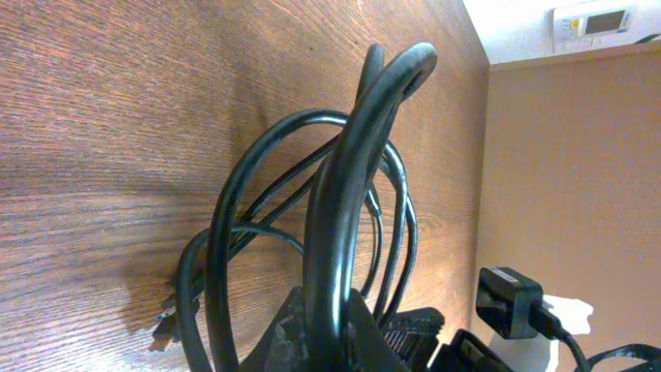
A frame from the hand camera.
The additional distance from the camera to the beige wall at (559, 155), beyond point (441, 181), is 22.1 cm.
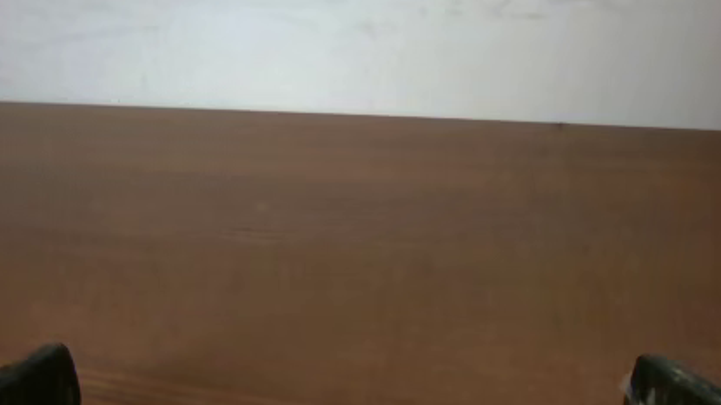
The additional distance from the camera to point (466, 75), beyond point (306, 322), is 23.9 cm.
